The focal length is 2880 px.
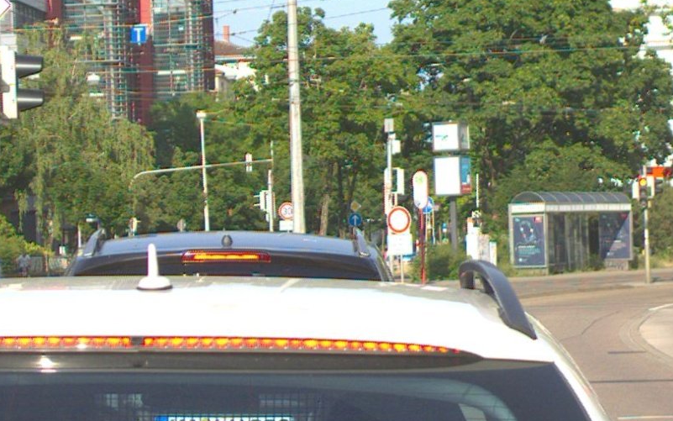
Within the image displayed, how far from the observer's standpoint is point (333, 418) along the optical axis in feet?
12.1

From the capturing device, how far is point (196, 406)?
3.63 meters

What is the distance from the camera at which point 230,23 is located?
5483 centimetres

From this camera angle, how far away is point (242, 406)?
3617 millimetres

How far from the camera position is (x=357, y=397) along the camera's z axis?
12.1 feet

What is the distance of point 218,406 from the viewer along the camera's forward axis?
3.64 m

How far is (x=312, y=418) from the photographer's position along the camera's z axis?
3653 millimetres
